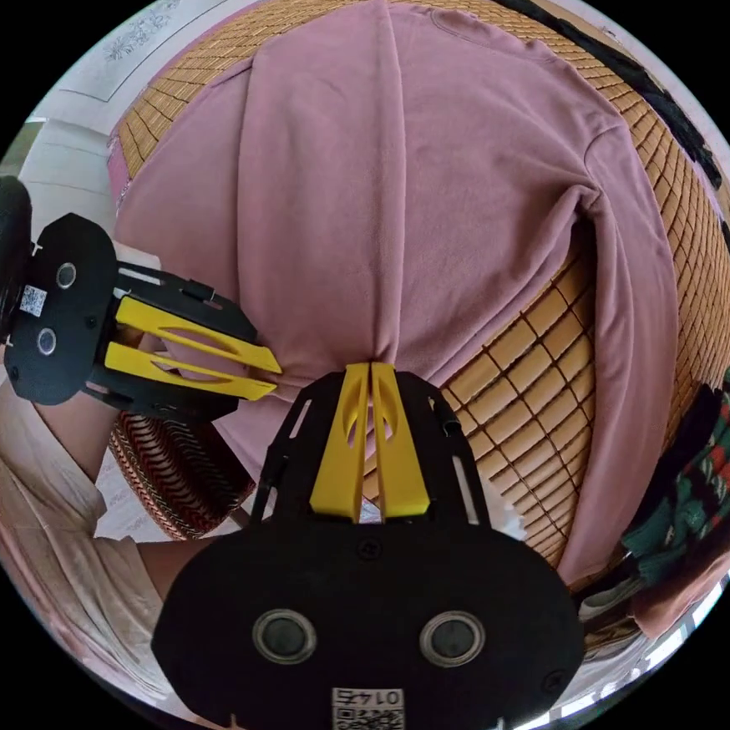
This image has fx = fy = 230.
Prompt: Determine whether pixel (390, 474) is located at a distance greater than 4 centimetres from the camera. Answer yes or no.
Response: yes

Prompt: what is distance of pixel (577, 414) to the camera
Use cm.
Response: approximately 15 centimetres

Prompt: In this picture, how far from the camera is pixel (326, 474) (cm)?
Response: approximately 7 centimetres

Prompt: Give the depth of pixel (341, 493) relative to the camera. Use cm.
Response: approximately 6 centimetres

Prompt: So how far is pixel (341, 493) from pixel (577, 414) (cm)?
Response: approximately 22 centimetres

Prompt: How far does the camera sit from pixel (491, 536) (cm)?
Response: approximately 4 centimetres

